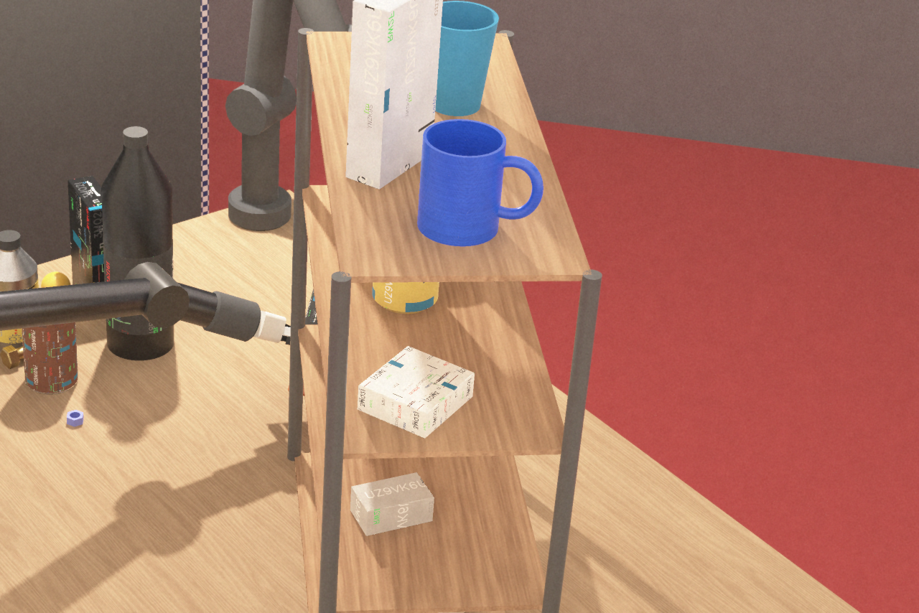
Q: What is the depth value of point (234,184) in feet? Round it. Spell it out.
A: fifteen feet
Q: How much further from the lens than the mug at pixel (467,183) is the nut at pixel (75,418) in feet? Round it. Spell it out.
A: two feet
Q: Find the distance between point (237,137) and the nut at pixel (75,418). Measure in feet. Round it. Spell it out.
A: eight feet
Q: How far does the cup at pixel (464,56) lie from the point of view of this shot in feet? Round it. Spell it out.
A: six feet
Q: Could you estimate how far the can at pixel (50,357) is from the camera in feet? Round it. Spell it out.
A: eight feet
Q: Where along the depth axis is point (857,22), counting from the camera in feet? Round it. Spell it out.
A: sixteen feet
Q: Depth comparison between point (557,548) and point (708,416): which is farther?
A: point (708,416)
